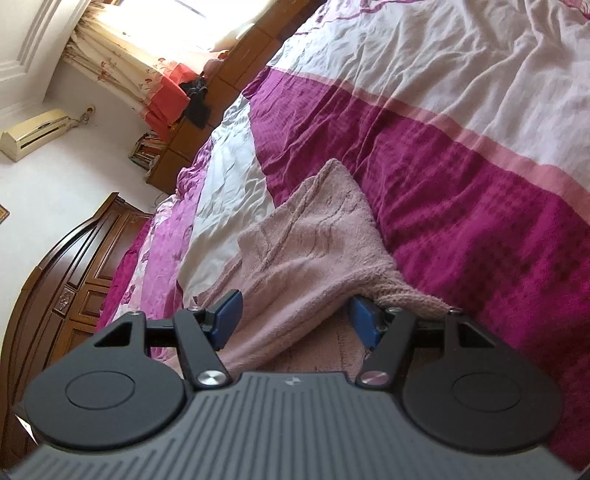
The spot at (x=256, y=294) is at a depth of 23 cm.
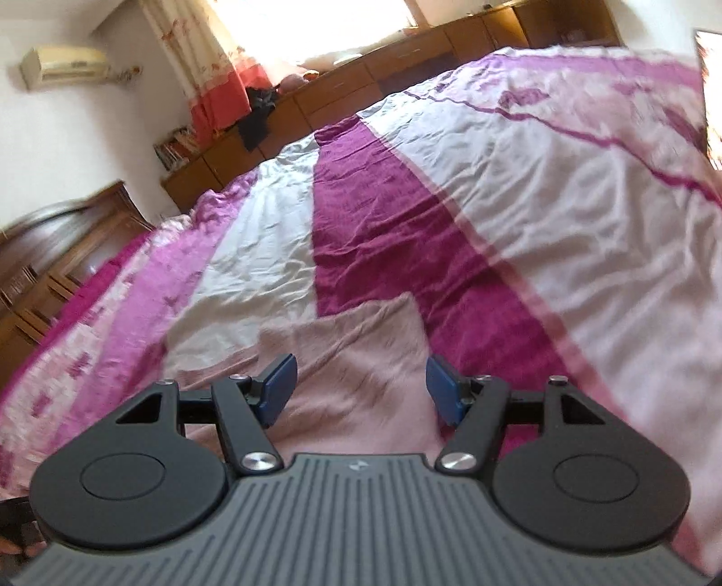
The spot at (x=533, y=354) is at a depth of 19 cm.
